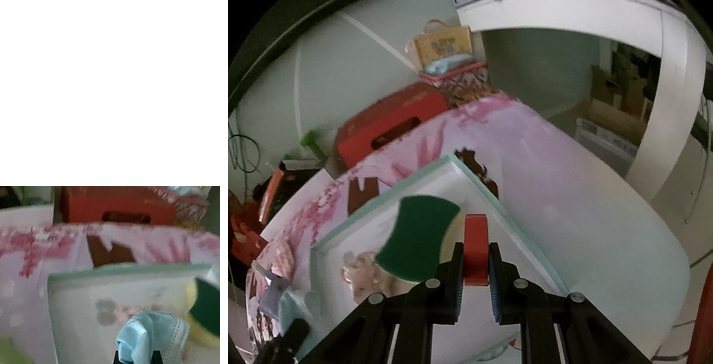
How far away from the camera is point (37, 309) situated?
0.233 meters

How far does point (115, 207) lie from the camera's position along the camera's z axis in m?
0.512

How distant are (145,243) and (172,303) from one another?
16.9 centimetres

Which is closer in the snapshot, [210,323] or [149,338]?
[149,338]

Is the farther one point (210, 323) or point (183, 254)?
point (183, 254)

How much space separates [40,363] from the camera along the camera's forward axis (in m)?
0.178

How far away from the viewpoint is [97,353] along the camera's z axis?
0.642ft

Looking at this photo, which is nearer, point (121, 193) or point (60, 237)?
point (60, 237)

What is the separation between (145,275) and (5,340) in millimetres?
217

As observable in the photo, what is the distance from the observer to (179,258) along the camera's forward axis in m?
0.377

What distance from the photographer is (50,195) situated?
2.163 ft

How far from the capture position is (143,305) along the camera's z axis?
0.855 feet

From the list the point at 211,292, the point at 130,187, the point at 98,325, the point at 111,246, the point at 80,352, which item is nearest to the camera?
the point at 80,352

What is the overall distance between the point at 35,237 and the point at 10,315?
0.193 meters

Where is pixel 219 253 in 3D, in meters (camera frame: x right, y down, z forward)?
(0.277, -0.065, 0.438)

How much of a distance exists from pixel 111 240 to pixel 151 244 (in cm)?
8.6

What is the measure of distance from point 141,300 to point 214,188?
0.911 metres

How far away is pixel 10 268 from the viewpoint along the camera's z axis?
28.5 cm

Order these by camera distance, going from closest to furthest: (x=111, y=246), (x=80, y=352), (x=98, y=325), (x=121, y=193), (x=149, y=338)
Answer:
(x=149, y=338), (x=80, y=352), (x=98, y=325), (x=111, y=246), (x=121, y=193)

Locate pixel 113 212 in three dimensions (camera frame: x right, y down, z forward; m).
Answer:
(0.005, -0.174, 0.515)

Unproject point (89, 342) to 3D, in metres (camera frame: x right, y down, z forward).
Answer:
(-0.024, 0.074, 0.206)

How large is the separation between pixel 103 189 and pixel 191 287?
0.433 metres

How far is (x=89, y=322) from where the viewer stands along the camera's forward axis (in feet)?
0.744
